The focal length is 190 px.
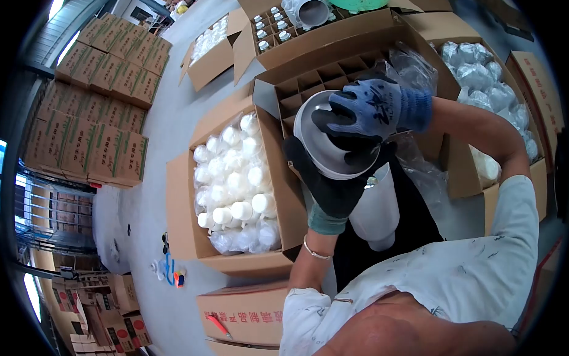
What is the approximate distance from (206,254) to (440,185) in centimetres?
119.9

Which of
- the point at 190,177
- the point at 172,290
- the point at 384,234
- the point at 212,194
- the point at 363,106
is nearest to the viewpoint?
the point at 363,106

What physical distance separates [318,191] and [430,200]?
0.65m

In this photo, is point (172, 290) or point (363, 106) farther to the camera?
point (172, 290)

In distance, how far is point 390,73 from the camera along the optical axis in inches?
21.06

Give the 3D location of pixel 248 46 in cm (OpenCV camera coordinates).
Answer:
(-18.3, -68.1, 78.4)

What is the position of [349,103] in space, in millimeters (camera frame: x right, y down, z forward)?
(74, -85, 194)

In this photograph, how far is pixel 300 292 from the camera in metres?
0.32

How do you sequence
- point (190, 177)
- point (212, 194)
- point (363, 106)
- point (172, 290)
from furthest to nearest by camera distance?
point (172, 290), point (190, 177), point (212, 194), point (363, 106)

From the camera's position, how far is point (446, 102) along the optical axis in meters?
0.16

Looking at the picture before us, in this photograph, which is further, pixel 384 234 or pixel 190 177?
pixel 190 177

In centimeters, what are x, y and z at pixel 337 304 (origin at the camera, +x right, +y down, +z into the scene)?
(9.4, 22.1, 26.4)

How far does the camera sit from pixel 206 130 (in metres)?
0.99

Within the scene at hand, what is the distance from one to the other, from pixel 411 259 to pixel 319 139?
1.013 ft

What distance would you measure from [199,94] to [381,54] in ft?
5.53

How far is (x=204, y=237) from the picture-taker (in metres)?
0.95

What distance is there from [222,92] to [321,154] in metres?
1.52

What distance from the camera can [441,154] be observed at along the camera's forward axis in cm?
65.1

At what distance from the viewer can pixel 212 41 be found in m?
1.35

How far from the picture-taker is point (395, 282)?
0.25 metres

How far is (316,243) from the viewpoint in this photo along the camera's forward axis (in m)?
0.31

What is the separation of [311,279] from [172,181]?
42.09 inches
